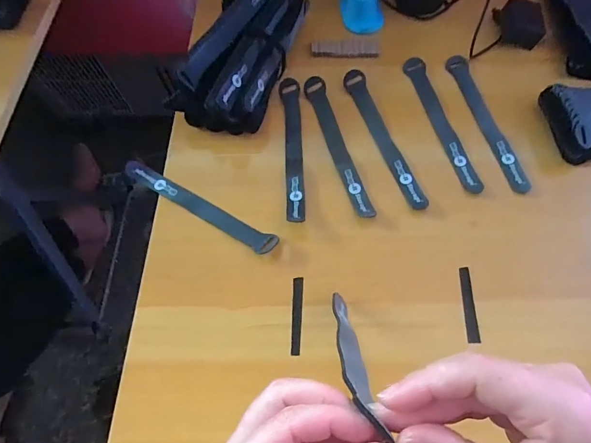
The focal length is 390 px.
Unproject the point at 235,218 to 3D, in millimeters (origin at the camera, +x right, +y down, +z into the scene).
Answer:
(-64, -3, 423)

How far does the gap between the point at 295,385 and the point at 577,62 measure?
0.54 metres

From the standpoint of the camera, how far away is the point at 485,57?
1.674 ft

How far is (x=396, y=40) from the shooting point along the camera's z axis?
0.54 metres

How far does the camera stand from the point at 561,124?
16.36 inches

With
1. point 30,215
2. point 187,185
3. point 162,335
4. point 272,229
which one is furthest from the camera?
point 30,215

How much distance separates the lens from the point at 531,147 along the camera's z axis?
0.44m

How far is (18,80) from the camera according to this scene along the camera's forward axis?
53.2 centimetres

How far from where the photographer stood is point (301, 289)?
1.248ft

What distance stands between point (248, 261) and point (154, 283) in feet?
0.30

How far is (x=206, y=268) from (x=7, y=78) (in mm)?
385

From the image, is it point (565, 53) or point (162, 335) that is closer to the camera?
point (162, 335)

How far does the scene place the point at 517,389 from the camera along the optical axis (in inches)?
5.77

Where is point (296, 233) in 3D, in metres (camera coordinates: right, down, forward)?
(0.001, 0.013, 0.411)

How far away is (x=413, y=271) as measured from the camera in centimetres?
38.1

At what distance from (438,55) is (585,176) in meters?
0.24

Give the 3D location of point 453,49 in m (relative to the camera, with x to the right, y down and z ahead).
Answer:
(0.219, -0.238, 0.519)

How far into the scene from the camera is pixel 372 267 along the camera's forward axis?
38.8cm

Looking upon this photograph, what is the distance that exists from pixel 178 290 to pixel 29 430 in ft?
2.31

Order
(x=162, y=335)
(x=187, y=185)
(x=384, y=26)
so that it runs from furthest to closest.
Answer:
1. (x=384, y=26)
2. (x=187, y=185)
3. (x=162, y=335)

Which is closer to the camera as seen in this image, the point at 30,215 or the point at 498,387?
the point at 498,387

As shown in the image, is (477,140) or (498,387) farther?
(477,140)

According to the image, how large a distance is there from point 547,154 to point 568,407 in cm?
37.1
